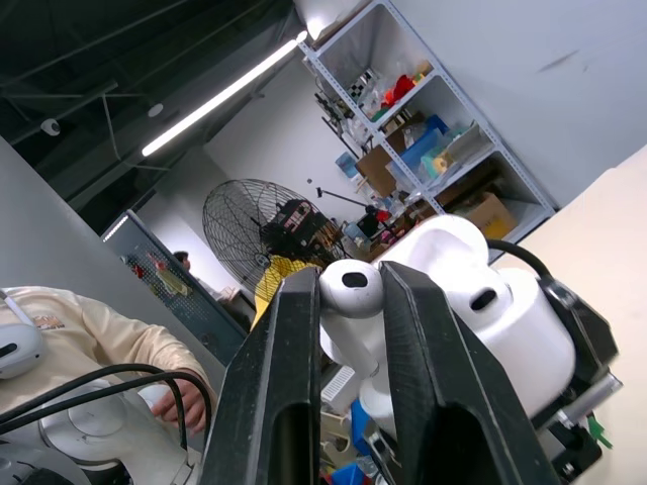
The earbuds @ [349, 288] lies at roughly 96 mm from the camera.
A string stretched from the spot at [346, 336] to the earbuds @ [349, 288] would measure 20 mm.
The actual distance between the open case @ [505, 323] and the spot at [423, 363] is close to 60 mm.
The camera is separated from the spot at [296, 321] by 72 mm.
In camera coordinates, the open case @ [505, 323] has a depth of 112 mm.
